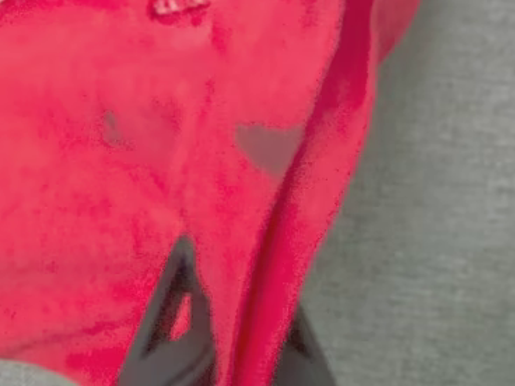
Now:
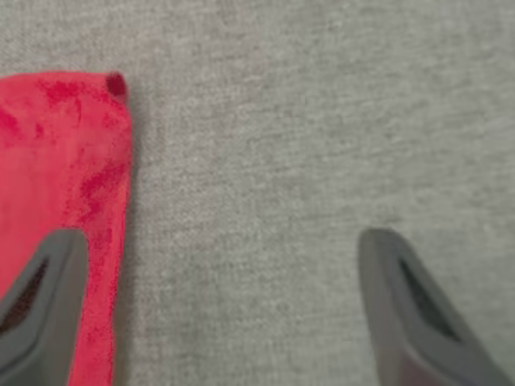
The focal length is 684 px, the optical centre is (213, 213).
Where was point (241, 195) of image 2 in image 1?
out of view
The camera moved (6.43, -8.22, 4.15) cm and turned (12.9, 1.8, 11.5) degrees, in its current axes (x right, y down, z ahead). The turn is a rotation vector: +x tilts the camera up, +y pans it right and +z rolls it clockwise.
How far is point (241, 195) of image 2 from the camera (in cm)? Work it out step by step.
In image 1: out of view, so can't triangulate
Depth by eye: about 14.0 cm
